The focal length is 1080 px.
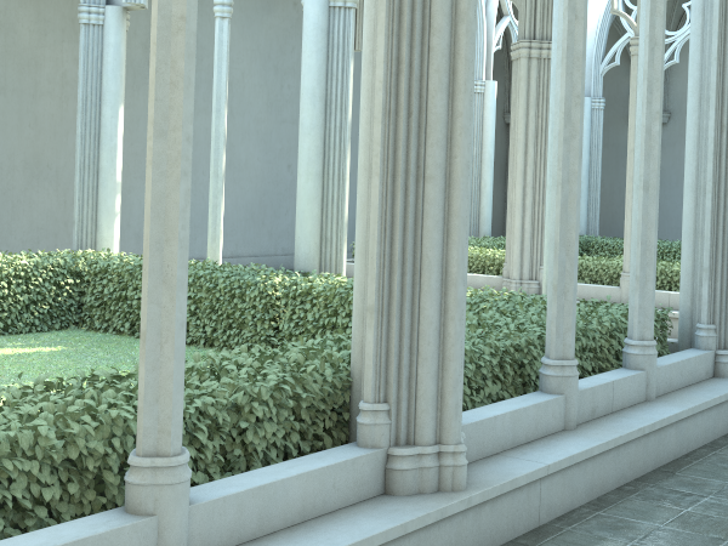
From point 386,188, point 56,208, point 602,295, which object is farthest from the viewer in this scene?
point 56,208

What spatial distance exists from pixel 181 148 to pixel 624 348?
4752mm

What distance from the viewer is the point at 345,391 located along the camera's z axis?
229 inches

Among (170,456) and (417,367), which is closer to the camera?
(170,456)

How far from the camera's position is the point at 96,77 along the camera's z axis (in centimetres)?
1412

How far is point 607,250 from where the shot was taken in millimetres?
23008

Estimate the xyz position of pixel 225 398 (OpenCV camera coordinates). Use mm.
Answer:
(-667, 603, 5355)

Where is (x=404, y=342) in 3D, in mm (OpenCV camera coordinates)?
(205, 346, 5407)

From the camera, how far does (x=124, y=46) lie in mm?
14148

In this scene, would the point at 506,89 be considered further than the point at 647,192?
Yes

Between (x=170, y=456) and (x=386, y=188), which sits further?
(x=386, y=188)

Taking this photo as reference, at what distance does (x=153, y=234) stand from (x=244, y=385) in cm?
133

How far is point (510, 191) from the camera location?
15.8 meters

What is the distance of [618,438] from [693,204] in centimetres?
324

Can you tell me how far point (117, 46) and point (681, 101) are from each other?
17300mm

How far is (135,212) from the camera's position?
66.4 ft

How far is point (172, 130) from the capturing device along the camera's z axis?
422 centimetres

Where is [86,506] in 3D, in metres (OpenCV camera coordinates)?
(-1.11, 0.93, 4.52)

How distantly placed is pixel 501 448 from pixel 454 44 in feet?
7.87

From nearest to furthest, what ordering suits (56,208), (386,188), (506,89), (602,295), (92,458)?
(92,458)
(386,188)
(602,295)
(56,208)
(506,89)

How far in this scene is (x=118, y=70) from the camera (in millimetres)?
14102

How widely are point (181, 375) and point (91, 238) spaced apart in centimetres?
1040

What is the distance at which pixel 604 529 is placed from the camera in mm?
6053
